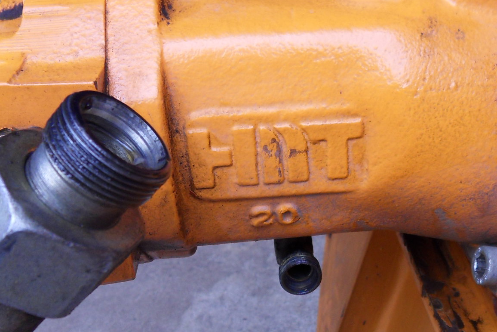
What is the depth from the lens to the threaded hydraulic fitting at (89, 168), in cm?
18.1
